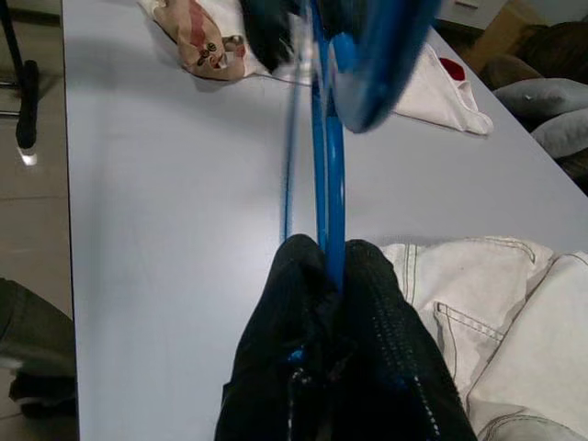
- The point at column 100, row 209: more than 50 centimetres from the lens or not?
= Nope
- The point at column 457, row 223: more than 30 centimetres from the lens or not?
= Yep
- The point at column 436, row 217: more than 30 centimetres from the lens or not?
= Yep
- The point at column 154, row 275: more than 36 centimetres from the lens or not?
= Nope
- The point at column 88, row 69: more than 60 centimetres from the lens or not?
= Nope
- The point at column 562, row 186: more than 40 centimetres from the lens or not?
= Yep
